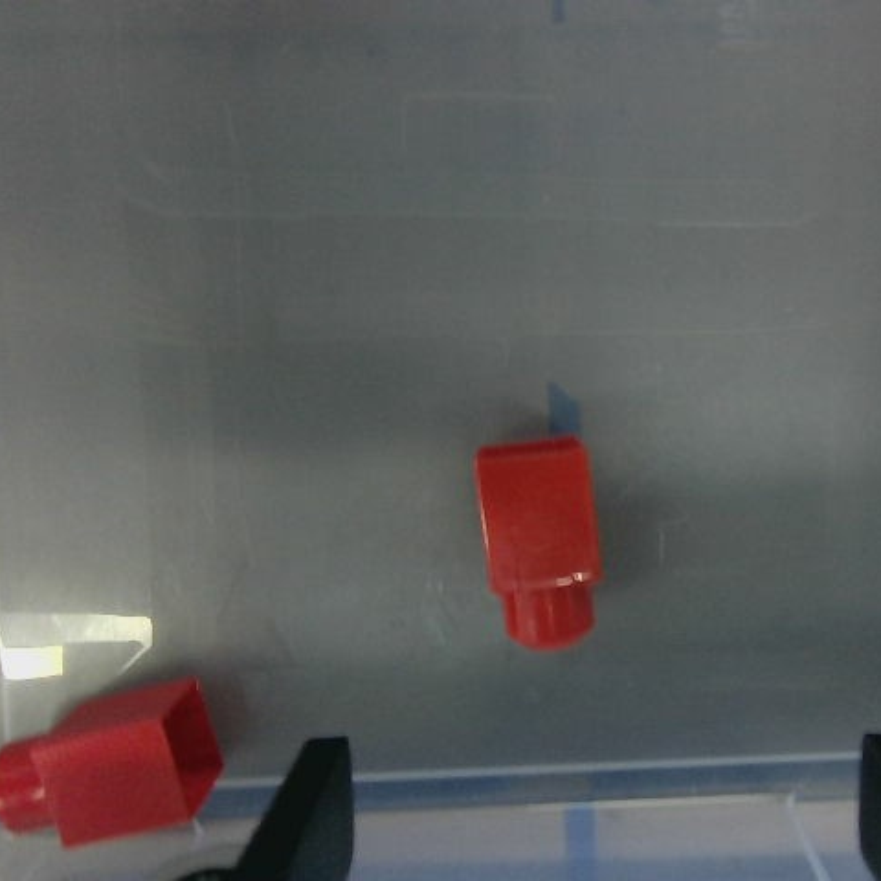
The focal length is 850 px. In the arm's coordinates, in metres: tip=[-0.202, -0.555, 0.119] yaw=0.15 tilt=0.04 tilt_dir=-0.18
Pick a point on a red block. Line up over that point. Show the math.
Red block: pixel (542, 540)
Where the gripper would land: (578, 614)
Gap right in the picture ≈ -0.010 m
Gap up in the picture ≈ 0.023 m
Picture right, in the arm's axes = (cos(yaw), sin(yaw)) = (cos(0.15), sin(0.15)) = (0.989, 0.149)
Picture up, in the arm's axes = (-sin(yaw), cos(yaw)) = (-0.149, 0.989)
Move = gap right × picture right + gap up × picture up = -0.010 × (0.989, 0.149) + 0.023 × (-0.149, 0.989) = (-0.013, 0.021) m
Target = tip + move = (-0.202, -0.555) + (-0.013, 0.021) = (-0.215, -0.534) m
Length of the move = √((-0.013)² + 0.021²) = 0.025 m
Lined up to begin with (within 0.02 m)? 0.025 ≥ 0.02, so no
